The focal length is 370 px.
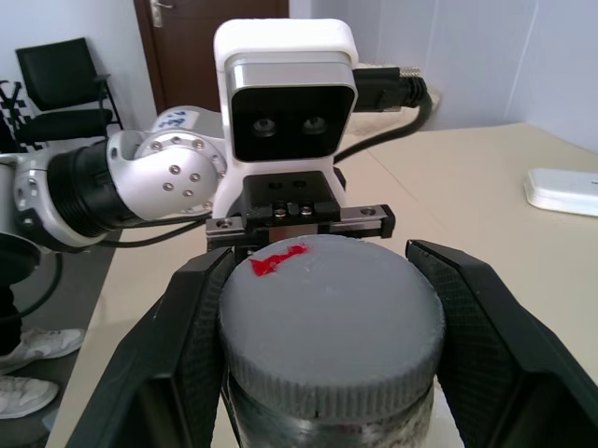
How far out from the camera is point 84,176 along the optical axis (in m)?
0.22

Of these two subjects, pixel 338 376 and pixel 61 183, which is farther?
pixel 61 183

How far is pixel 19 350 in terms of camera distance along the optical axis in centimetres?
107.5

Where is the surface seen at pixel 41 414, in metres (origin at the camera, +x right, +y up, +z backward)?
(-0.682, -0.524, -0.989)

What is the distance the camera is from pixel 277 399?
0.07 meters

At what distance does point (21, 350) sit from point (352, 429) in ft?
4.39

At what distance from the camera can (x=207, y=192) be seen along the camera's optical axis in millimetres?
226

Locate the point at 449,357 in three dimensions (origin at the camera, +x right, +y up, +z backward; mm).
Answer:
(33, -28, -76)

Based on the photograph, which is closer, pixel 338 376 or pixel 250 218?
pixel 338 376

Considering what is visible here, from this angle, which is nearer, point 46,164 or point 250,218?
point 250,218

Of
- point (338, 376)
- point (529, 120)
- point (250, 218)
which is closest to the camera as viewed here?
point (338, 376)

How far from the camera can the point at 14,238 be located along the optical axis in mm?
221

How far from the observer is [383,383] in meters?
0.06

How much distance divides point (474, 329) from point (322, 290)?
0.100 ft

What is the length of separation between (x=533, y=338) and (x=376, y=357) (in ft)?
0.09

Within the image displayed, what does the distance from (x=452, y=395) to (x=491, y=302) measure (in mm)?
23

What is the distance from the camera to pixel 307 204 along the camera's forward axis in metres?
0.14

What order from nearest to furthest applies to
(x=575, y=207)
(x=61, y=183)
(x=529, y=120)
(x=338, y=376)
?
(x=338, y=376) < (x=61, y=183) < (x=575, y=207) < (x=529, y=120)

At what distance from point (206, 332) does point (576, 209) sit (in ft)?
1.79

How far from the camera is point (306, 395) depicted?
0.06m

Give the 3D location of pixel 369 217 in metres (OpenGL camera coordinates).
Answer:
(0.030, 0.002, -0.144)

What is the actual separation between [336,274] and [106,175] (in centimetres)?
18.6

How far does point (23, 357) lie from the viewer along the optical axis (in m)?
1.07
